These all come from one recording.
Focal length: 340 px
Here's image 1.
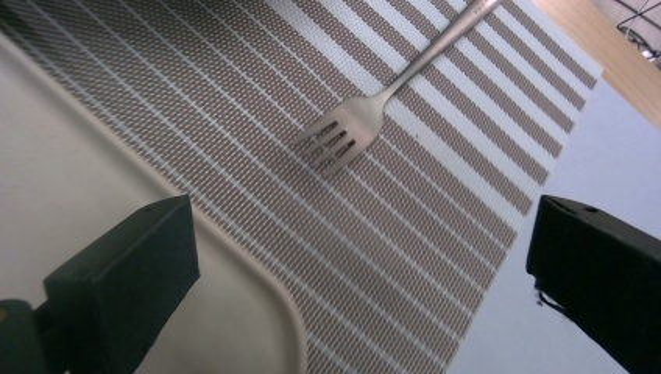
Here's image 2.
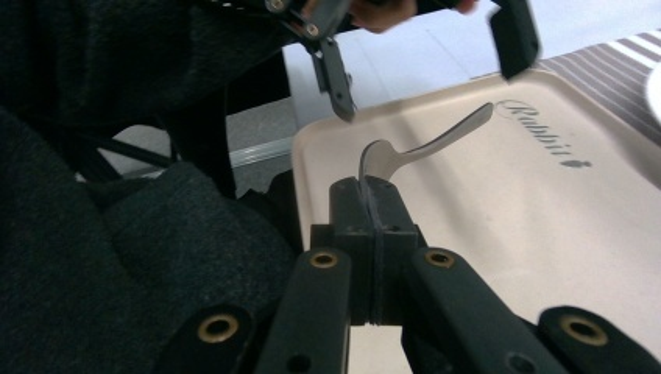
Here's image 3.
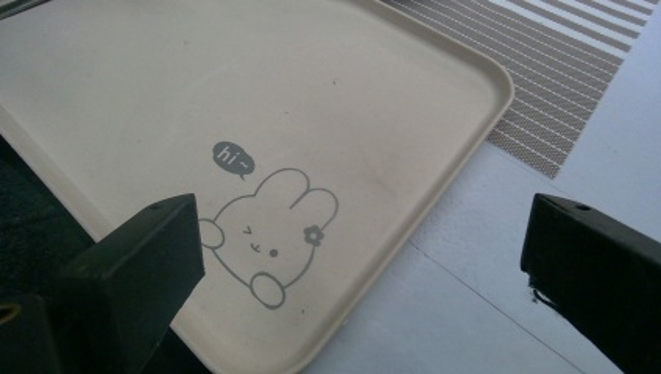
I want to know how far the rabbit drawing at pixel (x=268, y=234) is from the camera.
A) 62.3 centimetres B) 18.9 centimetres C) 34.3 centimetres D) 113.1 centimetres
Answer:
B)
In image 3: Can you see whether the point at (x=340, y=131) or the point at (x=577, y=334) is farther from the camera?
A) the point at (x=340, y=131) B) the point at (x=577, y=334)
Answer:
A)
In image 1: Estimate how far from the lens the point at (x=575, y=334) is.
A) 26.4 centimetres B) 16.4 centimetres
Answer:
B)
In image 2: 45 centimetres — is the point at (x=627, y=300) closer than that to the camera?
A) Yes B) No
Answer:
A)
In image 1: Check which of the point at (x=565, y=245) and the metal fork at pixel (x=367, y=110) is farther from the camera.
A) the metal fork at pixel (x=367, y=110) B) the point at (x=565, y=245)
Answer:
A)
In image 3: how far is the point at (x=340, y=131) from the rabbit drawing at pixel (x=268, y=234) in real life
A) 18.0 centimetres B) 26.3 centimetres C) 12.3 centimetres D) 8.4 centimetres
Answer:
D)
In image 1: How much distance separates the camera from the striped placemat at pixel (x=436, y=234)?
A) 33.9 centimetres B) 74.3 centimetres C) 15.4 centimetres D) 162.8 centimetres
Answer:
C)
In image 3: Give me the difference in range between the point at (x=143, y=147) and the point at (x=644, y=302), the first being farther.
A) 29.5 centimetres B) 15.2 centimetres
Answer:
B)
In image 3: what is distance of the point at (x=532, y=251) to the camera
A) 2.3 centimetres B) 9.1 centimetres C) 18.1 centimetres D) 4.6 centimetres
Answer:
B)
